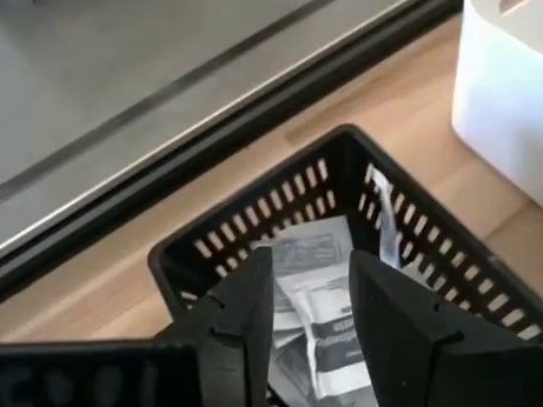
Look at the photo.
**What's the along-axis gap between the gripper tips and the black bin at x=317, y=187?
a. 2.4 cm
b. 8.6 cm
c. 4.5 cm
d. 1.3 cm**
b.

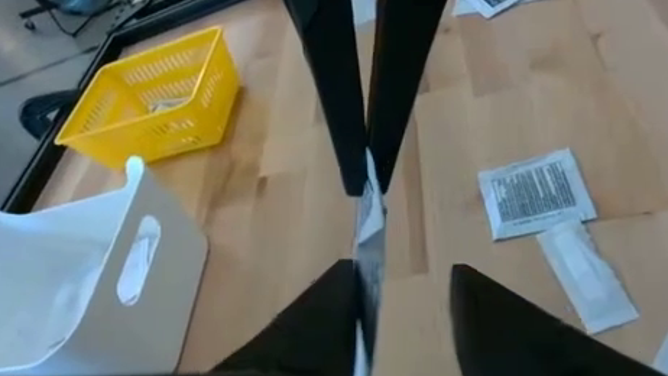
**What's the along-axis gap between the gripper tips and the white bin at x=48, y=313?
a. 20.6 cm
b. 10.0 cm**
a.

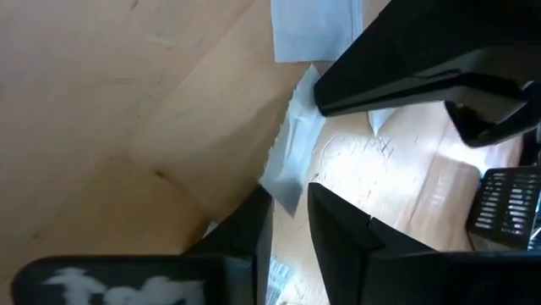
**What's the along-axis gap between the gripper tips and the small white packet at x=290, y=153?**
0.9 cm

